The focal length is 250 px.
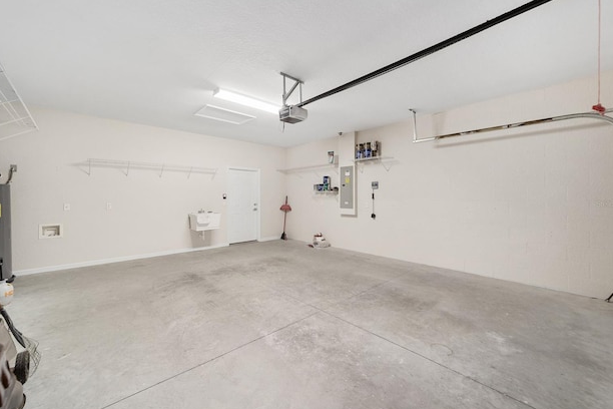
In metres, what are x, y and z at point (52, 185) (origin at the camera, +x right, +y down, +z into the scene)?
(-4.42, -0.33, 4.38)

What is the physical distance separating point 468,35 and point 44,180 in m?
6.36

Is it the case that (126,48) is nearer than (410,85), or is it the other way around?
(126,48)

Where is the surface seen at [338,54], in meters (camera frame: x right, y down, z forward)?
(0.34, -1.59, 2.60)

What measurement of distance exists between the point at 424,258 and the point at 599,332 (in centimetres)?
245

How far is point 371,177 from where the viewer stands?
554 centimetres

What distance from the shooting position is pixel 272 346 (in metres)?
2.17

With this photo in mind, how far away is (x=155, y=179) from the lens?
5442 mm

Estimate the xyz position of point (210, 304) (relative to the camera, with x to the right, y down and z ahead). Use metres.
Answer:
(-1.15, 1.20, 3.01)

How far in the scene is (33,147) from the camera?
4.23m

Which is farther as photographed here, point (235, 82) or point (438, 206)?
point (438, 206)

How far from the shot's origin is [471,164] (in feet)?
13.4

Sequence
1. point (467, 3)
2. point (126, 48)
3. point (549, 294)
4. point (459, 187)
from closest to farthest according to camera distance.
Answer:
1. point (467, 3)
2. point (126, 48)
3. point (549, 294)
4. point (459, 187)

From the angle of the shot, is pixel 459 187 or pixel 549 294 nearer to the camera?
pixel 549 294

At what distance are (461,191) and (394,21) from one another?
3.15m

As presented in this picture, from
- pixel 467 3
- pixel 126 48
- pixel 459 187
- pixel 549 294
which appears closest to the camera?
pixel 467 3

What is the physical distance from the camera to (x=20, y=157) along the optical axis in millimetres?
4144

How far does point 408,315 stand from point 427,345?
0.54 meters

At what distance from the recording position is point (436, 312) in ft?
9.07

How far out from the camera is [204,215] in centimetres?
565

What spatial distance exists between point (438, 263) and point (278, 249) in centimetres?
355

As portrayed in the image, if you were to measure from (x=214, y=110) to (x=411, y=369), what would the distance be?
448 centimetres

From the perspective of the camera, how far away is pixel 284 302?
3.07 m
